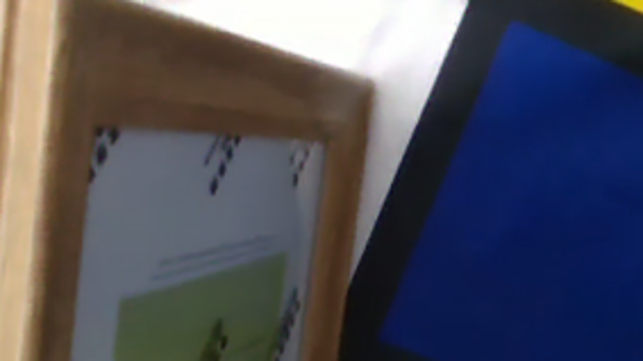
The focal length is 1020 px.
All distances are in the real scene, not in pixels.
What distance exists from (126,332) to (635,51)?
284 mm

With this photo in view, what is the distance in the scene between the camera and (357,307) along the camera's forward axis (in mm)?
473

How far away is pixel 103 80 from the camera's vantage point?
0.238 m

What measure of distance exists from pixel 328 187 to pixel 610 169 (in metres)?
0.132

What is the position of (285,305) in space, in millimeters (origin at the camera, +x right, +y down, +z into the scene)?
(-15, 51, 419)

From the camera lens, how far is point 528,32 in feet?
1.511

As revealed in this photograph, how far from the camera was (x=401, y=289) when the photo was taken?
1.548 ft

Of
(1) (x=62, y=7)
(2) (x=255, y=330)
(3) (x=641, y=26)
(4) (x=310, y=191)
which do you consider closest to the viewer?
(1) (x=62, y=7)

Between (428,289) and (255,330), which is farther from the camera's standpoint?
(428,289)

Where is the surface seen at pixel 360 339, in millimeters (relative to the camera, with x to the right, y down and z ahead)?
(18, 74, 474)

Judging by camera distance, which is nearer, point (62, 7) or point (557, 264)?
point (62, 7)

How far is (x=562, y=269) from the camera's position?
1.536 ft

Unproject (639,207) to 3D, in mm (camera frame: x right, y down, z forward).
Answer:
(147, 12, 465)

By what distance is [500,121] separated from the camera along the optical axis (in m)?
0.464

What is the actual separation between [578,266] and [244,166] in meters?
0.194

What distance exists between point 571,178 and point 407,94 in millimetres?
85

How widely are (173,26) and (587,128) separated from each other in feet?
0.831

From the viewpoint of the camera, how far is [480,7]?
46.1cm

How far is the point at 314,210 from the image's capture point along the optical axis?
0.437 m

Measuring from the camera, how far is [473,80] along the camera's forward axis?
1.520 feet

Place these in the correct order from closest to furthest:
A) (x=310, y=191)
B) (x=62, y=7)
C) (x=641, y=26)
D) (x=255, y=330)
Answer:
(x=62, y=7)
(x=255, y=330)
(x=310, y=191)
(x=641, y=26)

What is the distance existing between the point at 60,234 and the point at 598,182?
30.0 cm

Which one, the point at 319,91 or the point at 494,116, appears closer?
the point at 319,91
